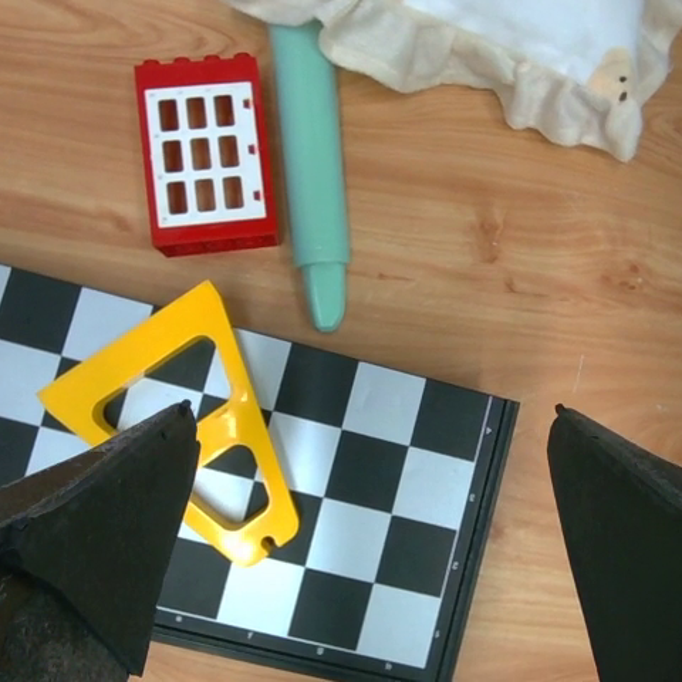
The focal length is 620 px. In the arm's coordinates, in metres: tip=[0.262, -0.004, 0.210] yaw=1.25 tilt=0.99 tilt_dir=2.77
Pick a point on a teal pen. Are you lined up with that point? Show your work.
Teal pen: pixel (306, 78)
Where the gripper would land if it went straight down: (346, 412)
Gap right in the image ≈ -0.025 m
Gap up in the image ≈ 0.173 m
Image right, in the arm's axes = (cos(yaw), sin(yaw)) = (cos(1.25), sin(1.25)) = (0.315, 0.949)
Image up, in the arm's axes = (-sin(yaw), cos(yaw)) = (-0.949, 0.315)
Move = gap right · image right + gap up · image up = -0.025 · (0.315, 0.949) + 0.173 · (-0.949, 0.315) = (-0.172, 0.031) m
New position = tip + move = (0.262, -0.004) + (-0.172, 0.031) = (0.090, 0.027) m
Distance to move = √((-0.172)² + 0.031²) = 0.175 m
Lined up (within 0.02 m)? 0.175 ≥ 0.02, so no
